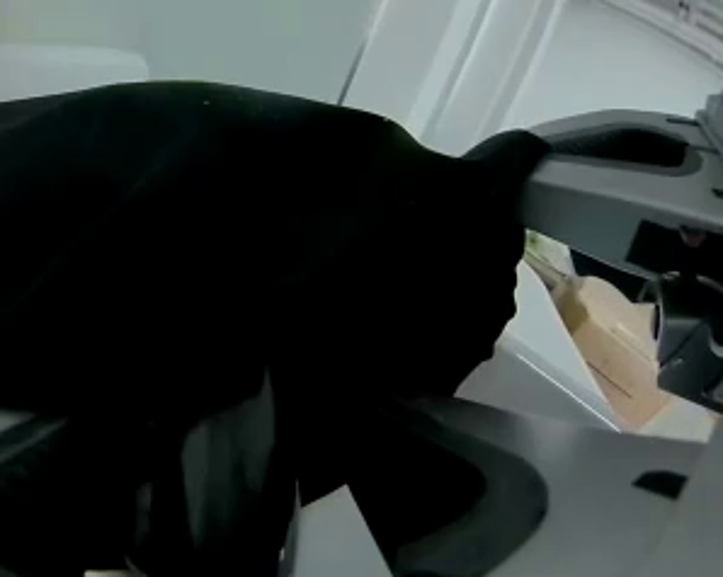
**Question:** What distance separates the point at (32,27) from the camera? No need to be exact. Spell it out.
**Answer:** Twenty-three centimetres.

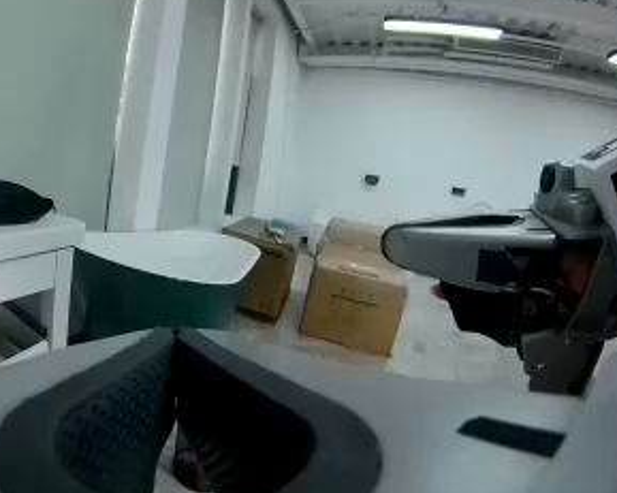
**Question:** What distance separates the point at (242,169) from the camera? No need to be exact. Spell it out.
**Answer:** Three hundred twenty-nine centimetres.

